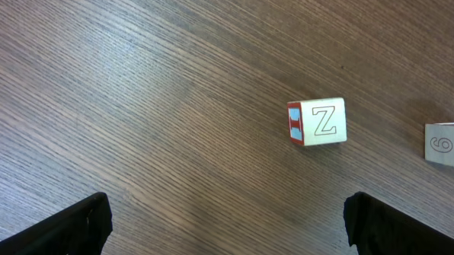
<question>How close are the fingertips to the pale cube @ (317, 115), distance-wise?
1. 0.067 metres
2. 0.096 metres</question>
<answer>2. 0.096 metres</answer>
